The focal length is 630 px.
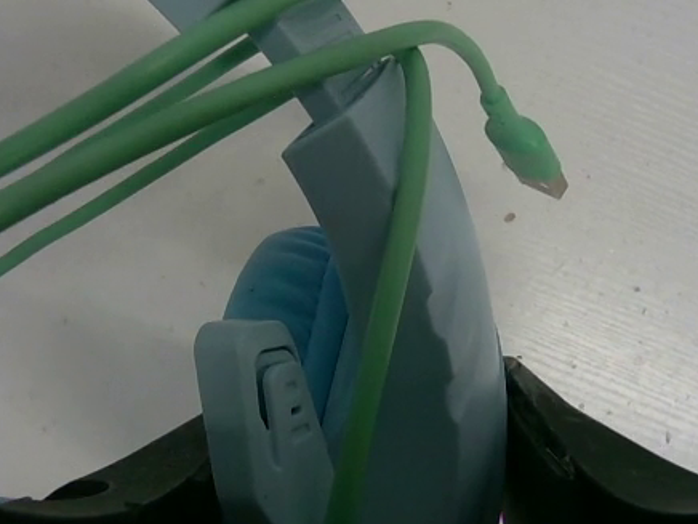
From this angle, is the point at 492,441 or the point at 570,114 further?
the point at 570,114

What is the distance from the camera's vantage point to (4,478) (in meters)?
0.352

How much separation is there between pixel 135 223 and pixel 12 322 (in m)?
0.089

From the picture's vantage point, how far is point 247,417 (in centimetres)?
8.2

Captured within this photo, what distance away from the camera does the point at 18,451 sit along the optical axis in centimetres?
35.1

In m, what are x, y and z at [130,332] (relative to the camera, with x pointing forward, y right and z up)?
(0.341, -0.115, -0.037)

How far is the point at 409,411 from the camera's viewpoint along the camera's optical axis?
95 millimetres

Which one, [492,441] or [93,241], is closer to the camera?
[492,441]

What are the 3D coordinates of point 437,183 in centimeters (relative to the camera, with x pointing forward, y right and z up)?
(9.1, 1.3, 1.1)

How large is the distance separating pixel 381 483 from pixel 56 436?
0.303 metres

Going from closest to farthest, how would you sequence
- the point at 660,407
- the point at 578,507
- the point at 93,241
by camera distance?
the point at 578,507 → the point at 660,407 → the point at 93,241

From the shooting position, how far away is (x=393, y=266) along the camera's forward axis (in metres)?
0.087

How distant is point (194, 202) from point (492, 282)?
0.521 feet

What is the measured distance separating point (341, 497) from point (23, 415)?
316 millimetres

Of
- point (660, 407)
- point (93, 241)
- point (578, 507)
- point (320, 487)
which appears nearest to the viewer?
point (578, 507)

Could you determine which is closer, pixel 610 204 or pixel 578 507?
pixel 578 507

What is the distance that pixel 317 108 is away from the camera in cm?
8.5

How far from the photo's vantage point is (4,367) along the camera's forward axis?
0.354 meters

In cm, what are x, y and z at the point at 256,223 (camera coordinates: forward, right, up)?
(32.9, -4.7, 2.0)

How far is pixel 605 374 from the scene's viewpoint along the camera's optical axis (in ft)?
0.971

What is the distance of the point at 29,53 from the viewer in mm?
354
